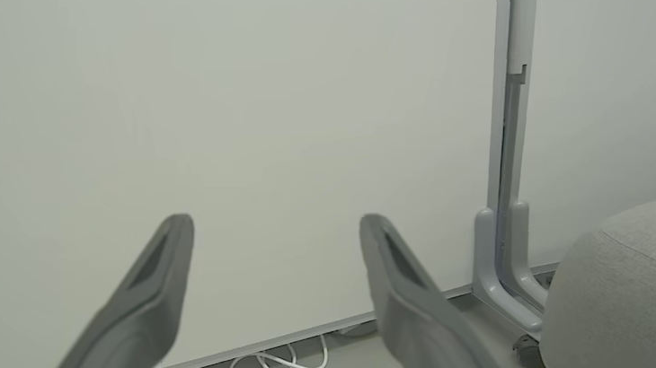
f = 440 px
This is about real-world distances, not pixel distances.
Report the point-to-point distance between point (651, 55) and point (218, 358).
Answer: I get 100.5 centimeters.
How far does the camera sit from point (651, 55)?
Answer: Depth: 88.8 centimeters.
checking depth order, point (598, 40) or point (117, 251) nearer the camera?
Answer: point (117, 251)
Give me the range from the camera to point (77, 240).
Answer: Its depth is about 63.2 centimeters.
